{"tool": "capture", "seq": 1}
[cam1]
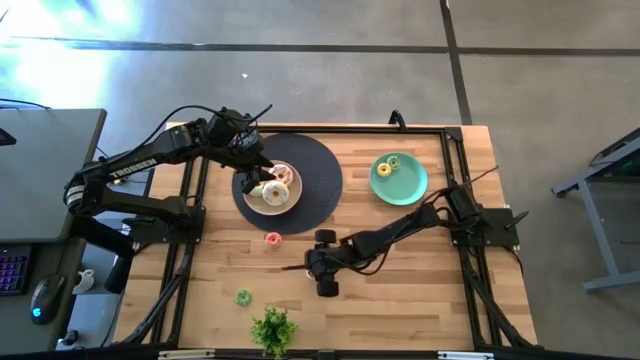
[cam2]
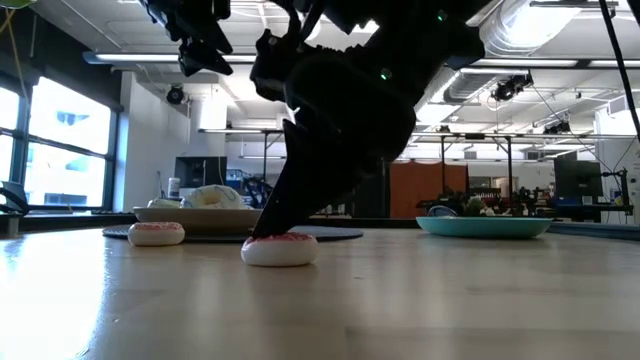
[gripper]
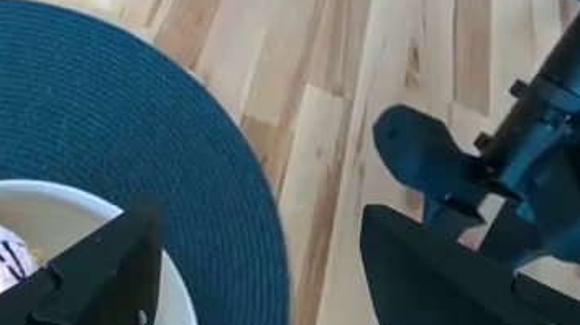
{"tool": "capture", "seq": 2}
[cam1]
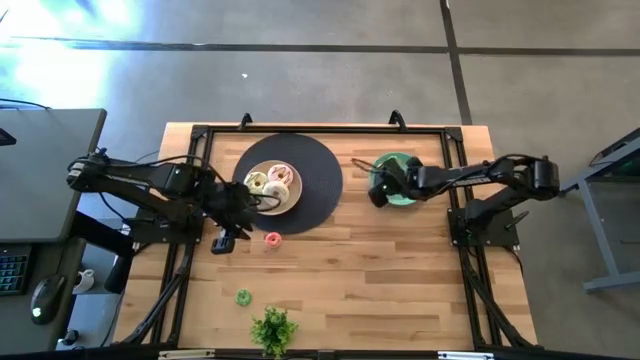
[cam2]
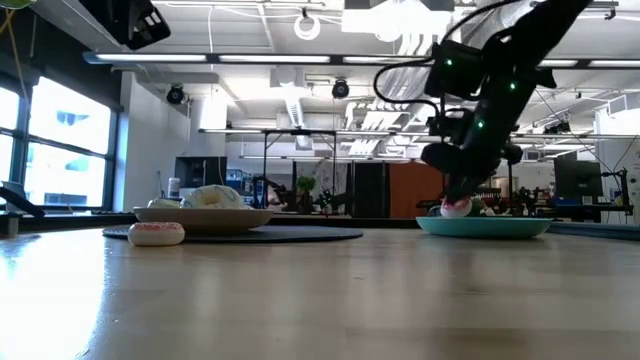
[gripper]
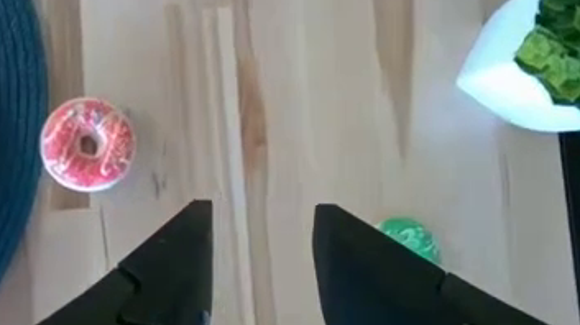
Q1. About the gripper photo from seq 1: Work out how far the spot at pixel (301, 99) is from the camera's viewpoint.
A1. 43.8 cm or so.

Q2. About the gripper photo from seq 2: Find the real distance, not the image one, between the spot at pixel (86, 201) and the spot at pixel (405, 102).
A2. Estimated: 21.0 cm.

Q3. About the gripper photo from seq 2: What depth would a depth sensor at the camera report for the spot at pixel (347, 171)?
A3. Approximately 34.1 cm.

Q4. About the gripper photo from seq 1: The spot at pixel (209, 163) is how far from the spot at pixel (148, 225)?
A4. About 29.0 cm.

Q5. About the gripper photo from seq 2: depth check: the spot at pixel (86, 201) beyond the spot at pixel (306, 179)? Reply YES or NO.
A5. NO.

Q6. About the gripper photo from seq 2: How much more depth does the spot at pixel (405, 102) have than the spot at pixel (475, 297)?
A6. The spot at pixel (405, 102) sits 28.8 cm further back.

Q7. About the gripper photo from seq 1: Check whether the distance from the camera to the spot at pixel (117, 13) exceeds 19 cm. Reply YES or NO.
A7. YES.

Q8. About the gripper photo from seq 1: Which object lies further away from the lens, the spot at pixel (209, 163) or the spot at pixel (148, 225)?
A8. The spot at pixel (209, 163) is the more distant one.

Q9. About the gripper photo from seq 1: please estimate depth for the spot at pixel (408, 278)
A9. It's about 8.9 cm away.

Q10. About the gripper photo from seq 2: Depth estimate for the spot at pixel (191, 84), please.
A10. I'd say 30.8 cm.

